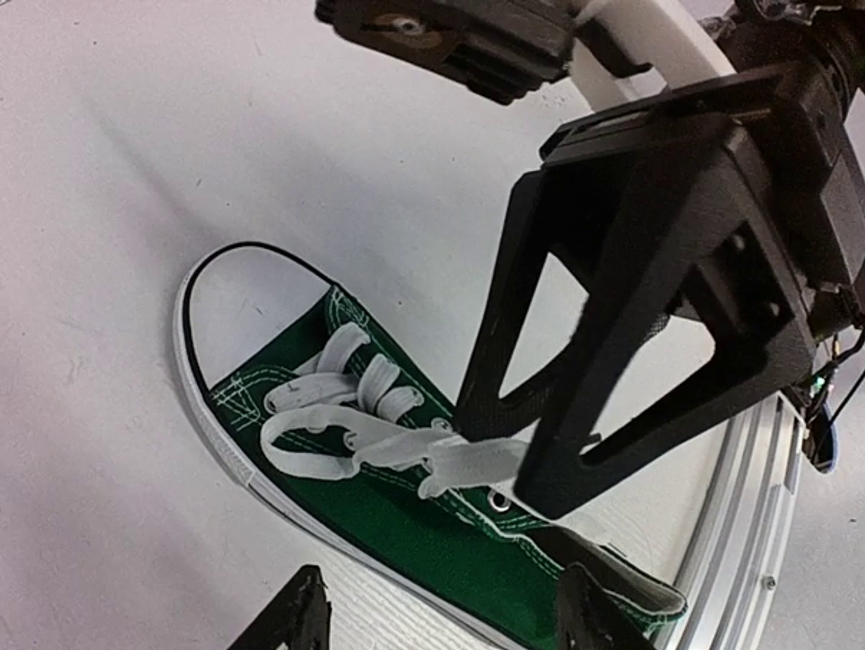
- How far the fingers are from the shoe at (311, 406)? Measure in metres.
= 0.094
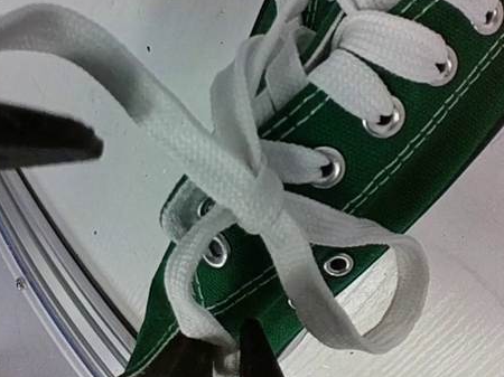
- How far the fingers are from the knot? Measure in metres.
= 0.044
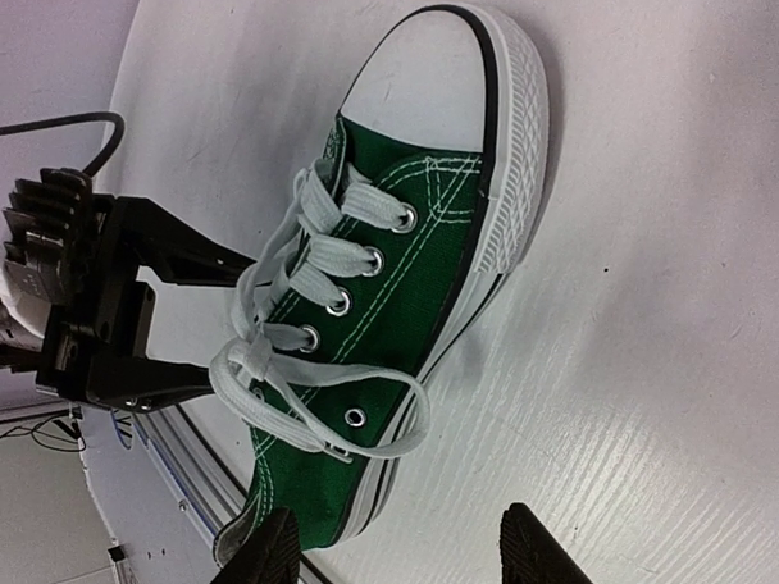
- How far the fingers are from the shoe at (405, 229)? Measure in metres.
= 0.083
